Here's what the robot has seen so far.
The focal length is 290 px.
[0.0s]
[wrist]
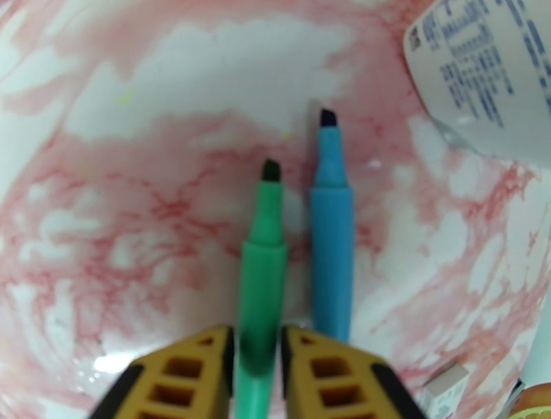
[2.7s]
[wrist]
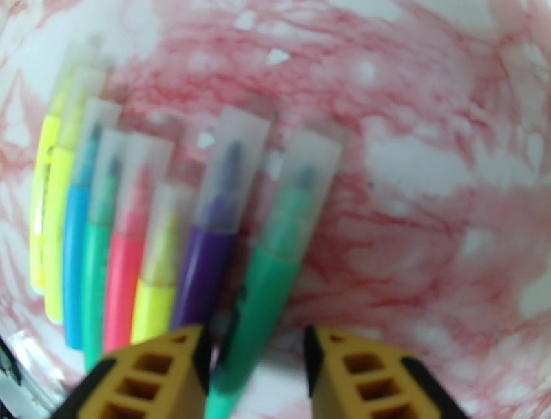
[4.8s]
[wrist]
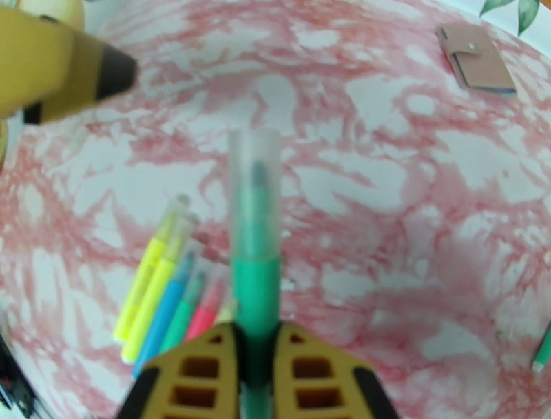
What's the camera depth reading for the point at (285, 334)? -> 7.6 centimetres
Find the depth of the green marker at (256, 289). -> 7.7 centimetres
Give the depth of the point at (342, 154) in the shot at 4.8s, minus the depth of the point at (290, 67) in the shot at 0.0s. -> 12.6 centimetres
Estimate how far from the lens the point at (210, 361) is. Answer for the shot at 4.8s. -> 6.6 centimetres
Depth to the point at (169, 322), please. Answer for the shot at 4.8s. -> 19.1 centimetres
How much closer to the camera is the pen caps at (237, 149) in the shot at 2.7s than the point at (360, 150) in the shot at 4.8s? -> 12.9 centimetres
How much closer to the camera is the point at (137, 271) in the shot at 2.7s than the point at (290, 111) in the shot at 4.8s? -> 14.9 centimetres
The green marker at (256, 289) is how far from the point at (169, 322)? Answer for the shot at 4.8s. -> 14.9 centimetres
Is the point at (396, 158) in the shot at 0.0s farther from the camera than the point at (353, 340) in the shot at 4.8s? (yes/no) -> No
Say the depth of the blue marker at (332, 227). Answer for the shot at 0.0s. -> 8.9 centimetres
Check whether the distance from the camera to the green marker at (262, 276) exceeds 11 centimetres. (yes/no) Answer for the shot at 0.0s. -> No
